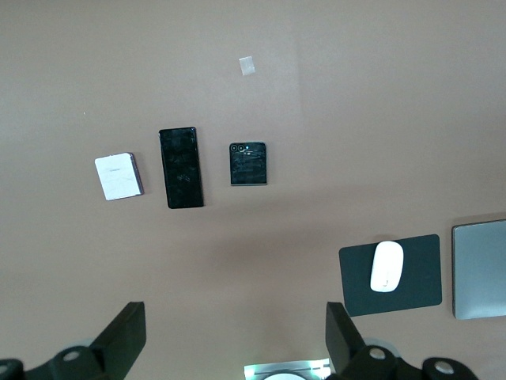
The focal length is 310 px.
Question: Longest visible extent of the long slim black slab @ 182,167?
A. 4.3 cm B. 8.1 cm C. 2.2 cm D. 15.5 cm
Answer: D

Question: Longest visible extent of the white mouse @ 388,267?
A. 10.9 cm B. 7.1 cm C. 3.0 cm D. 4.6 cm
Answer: A

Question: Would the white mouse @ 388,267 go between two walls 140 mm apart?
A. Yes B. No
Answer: A

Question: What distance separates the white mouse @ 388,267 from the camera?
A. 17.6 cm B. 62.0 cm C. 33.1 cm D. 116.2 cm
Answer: B

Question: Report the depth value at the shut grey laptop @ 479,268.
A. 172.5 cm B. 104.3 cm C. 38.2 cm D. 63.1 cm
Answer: D

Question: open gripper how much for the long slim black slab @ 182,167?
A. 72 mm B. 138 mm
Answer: A

